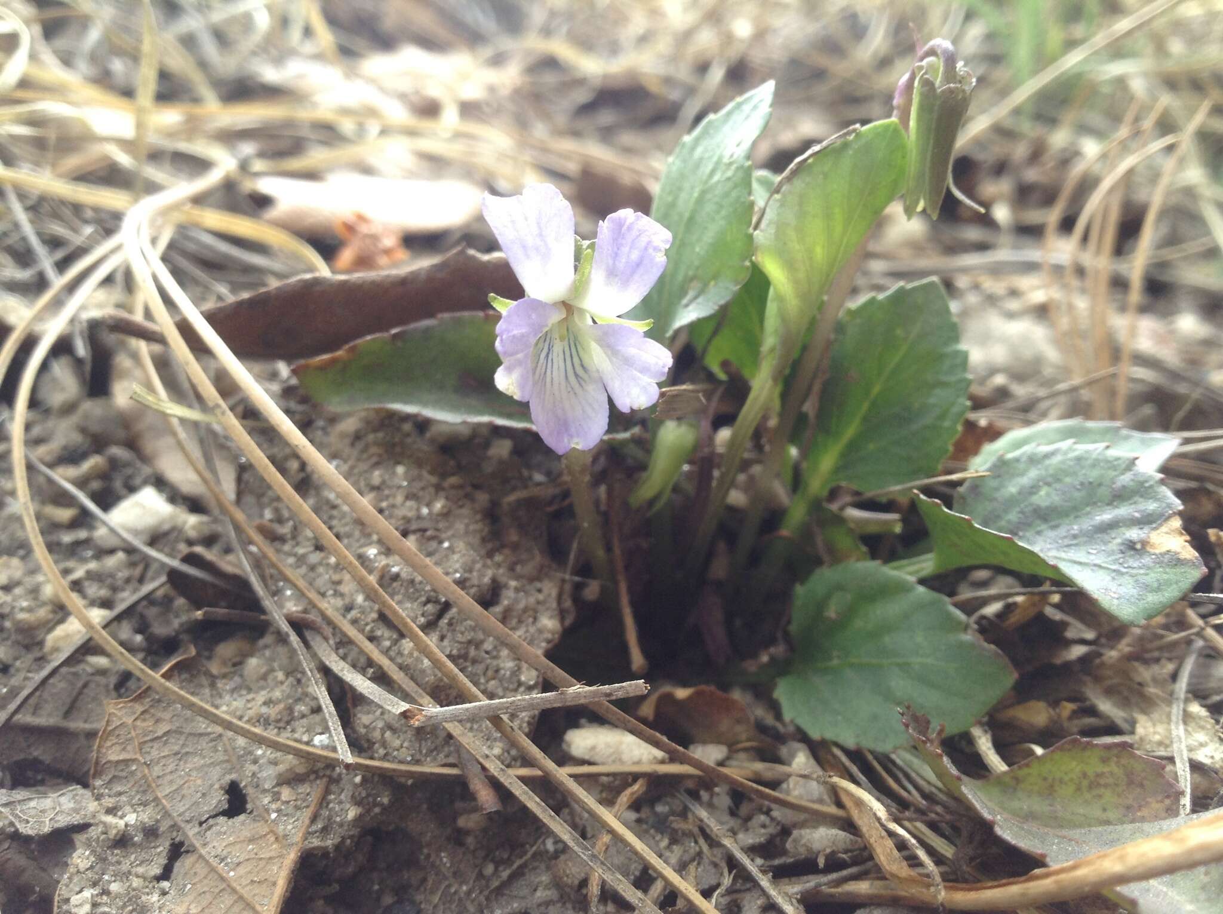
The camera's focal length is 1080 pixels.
Q1. If I'm looking through this camera, how far away is the green leaf located at 1073,525? Tell me briefly.
A1. Depth: 0.091 m.

Q2. What distance is the brown dead leaf located at 355,306 from the camera at? Tell me briefly.
A2. Looks like 0.101 m.

Q3. The surface at 595,346 is how far from the camera? Answer in a sentence.
A3. It's roughly 0.082 m from the lens.

Q4. Given the surface at 579,431 and the small pebble located at 141,519, return the one closer to the camera. Tell me briefly.
A4. Going with the surface at 579,431.

Q5. Let me know the depth of the surface at 588,616. Tell me briefly.
A5. 0.108 m.

